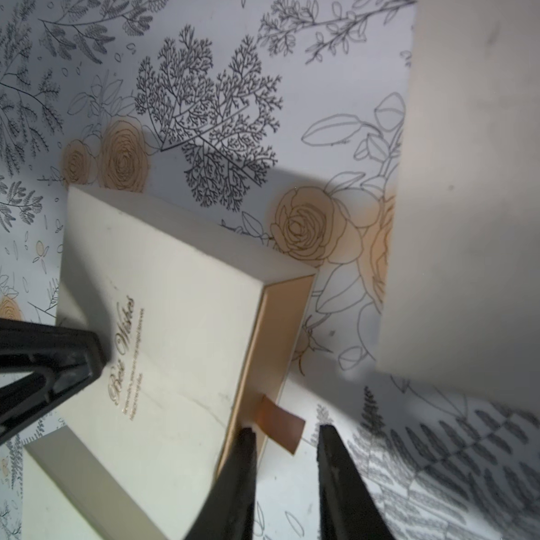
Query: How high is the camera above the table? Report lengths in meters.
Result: about 0.099 m
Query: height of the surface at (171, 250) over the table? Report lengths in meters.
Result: about 0.034 m
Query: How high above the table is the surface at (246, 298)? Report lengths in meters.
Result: about 0.034 m
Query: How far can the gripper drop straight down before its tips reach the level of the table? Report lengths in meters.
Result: about 0.020 m
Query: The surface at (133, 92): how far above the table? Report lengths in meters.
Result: about 0.000 m
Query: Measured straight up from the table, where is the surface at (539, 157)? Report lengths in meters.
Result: about 0.033 m
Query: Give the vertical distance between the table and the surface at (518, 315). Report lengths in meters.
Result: about 0.032 m
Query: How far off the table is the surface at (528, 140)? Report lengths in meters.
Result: about 0.033 m
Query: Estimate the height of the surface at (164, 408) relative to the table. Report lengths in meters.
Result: about 0.035 m
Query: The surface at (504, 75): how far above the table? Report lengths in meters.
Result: about 0.033 m
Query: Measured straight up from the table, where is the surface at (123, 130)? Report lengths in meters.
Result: about 0.000 m
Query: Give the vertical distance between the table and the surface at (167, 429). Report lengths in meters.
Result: about 0.035 m
